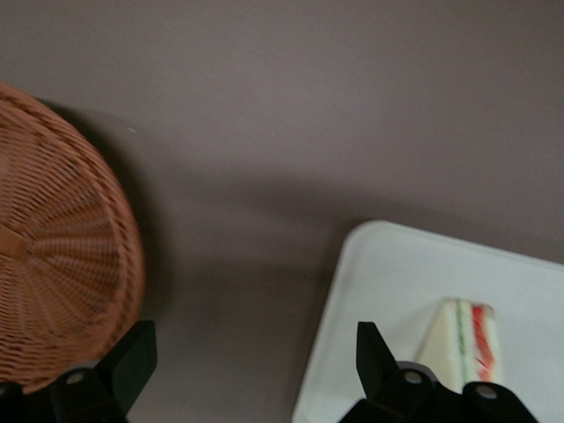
depth from camera for the spot at pixel x=489, y=256
A: 0.332 m B: 0.191 m
-> A: 0.332 m
depth from camera for the spot at pixel x=107, y=75
A: 0.457 m B: 0.312 m C: 0.212 m
-> B: 0.312 m
depth from camera for the spot at pixel x=508, y=226
A: 0.092 m B: 0.328 m C: 0.173 m D: 0.619 m
-> B: 0.328 m
depth from camera for the spot at pixel x=235, y=215
A: 0.668 m B: 0.336 m C: 1.329 m
-> B: 0.336 m
